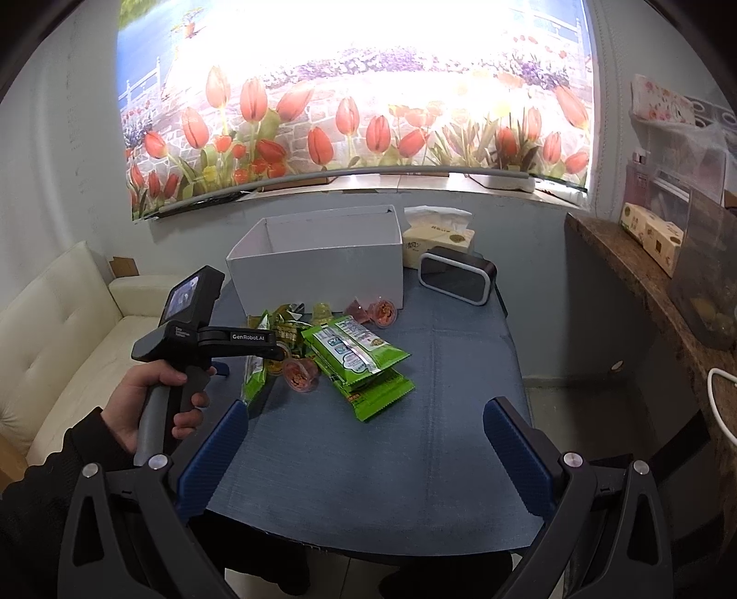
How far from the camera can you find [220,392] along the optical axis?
35.6 cm

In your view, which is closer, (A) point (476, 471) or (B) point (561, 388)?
(A) point (476, 471)

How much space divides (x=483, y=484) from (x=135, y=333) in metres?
1.27

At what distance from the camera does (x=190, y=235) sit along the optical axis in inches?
32.74

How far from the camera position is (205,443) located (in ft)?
0.24

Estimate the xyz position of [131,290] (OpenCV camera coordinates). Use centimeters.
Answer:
(-103.4, -11.9, 94.8)

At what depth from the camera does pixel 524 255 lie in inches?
26.82

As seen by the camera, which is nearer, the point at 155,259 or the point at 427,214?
the point at 427,214

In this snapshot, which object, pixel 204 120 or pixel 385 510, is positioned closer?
pixel 385 510

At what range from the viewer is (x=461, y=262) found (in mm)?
448

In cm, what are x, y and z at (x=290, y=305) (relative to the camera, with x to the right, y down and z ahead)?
(-11.8, -2.0, 44.8)

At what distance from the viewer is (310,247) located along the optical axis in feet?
2.02

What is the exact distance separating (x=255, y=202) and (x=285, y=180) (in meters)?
0.14

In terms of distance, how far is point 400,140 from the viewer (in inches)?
22.58

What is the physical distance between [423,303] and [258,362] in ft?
0.96

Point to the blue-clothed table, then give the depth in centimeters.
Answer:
(452,369), 36.4 centimeters

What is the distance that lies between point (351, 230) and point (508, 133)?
1.539 feet

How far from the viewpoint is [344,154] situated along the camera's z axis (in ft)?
2.00

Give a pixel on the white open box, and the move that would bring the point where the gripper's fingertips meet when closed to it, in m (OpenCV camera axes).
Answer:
(318, 254), offset (-0.069, -0.132, 0.284)

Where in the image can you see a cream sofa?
(69, 332)
